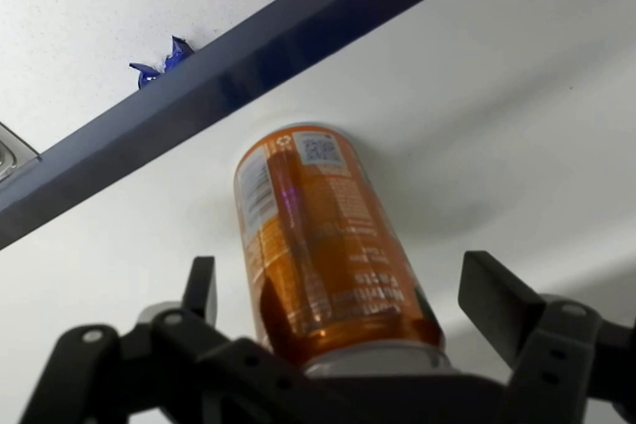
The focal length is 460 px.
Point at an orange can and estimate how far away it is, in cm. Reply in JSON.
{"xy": [324, 231], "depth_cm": 14.6}
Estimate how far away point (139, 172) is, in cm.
19.0
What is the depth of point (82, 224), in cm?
20.4
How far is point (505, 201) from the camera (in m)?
0.230
